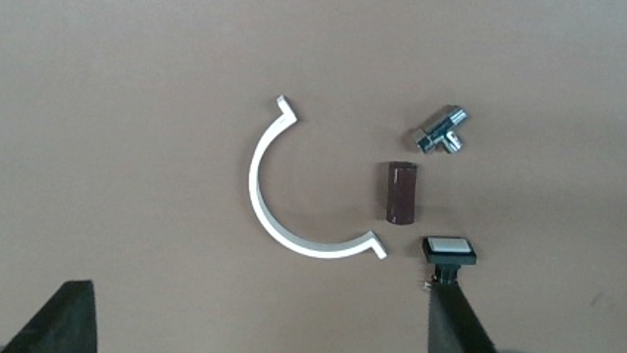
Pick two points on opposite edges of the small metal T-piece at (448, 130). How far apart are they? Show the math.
True size ~ 6.0 cm
Endpoints: (422, 151), (468, 115)
Size in pixels = sqrt((468 - 422)**2 + (151 - 115)**2) = 58 px
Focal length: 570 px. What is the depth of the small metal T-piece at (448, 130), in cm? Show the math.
Depth = focal length * true size / size in pixels = 570 * 6.0 / 58 = 59.0 cm
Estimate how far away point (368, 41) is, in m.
0.586
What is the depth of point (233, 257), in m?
0.618
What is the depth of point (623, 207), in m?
0.607
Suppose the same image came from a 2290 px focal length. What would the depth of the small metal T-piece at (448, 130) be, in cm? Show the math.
Depth = focal length * true size / size in pixels = 2290 * 6.0 / 58 = 236.9 cm
